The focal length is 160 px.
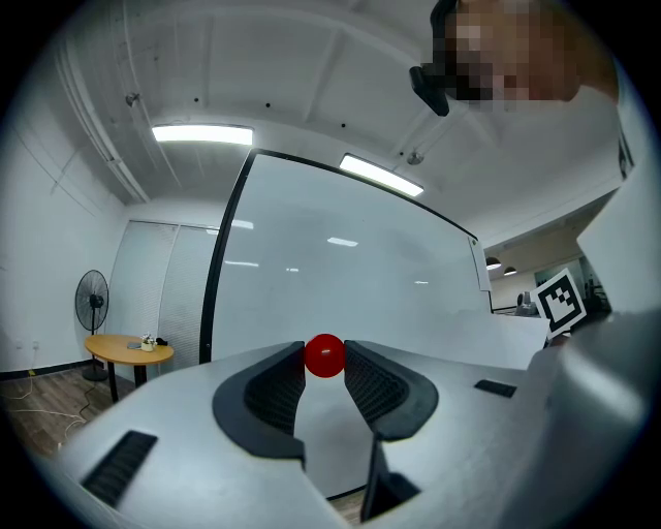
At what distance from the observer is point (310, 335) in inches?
10.36

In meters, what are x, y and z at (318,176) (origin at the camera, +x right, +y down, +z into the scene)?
(-0.029, -0.232, 0.379)

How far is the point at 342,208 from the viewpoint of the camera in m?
0.374

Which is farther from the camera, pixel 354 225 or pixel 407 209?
pixel 407 209

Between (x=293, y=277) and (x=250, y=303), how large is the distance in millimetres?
89

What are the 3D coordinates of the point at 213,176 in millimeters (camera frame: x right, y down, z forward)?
(-2087, -1578, 2191)

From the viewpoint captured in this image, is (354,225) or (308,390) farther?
(354,225)

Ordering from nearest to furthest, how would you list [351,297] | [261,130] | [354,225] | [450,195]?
1. [351,297]
2. [354,225]
3. [261,130]
4. [450,195]

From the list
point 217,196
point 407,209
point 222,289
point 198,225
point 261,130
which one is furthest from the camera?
point 217,196

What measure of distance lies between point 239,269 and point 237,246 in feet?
0.142

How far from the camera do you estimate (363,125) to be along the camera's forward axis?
5.996 ft

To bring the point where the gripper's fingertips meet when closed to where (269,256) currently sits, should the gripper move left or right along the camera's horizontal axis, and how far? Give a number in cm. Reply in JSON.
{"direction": "left", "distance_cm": 12.0}

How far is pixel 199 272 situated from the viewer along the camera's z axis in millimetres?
1793

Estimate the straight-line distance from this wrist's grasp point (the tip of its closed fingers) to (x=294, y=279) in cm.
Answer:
18.8

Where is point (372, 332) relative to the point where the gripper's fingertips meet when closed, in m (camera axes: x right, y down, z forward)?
(0.082, 0.091, 0.198)

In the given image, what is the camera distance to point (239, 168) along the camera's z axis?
7.636 ft

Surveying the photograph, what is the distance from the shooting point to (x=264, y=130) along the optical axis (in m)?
1.709

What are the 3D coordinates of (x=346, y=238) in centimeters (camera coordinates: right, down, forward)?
(3.8, -5.9, 35.1)

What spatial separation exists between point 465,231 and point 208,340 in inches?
42.29

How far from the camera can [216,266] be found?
0.773 feet

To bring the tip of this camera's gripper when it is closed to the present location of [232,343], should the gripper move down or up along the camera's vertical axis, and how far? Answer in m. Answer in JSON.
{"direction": "down", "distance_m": 0.076}

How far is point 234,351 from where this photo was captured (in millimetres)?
211

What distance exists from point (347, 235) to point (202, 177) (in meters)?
3.276

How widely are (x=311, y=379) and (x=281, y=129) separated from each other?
8.659 feet

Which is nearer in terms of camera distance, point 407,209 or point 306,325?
point 306,325

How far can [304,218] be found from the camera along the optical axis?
1.068 feet

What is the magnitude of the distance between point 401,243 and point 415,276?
10.3 centimetres
